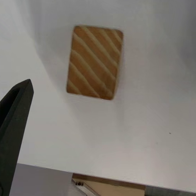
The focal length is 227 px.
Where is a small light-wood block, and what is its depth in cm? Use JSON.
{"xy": [95, 62], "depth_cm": 11.5}
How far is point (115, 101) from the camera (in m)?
0.167
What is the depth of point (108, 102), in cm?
17.0
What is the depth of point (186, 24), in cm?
10.2
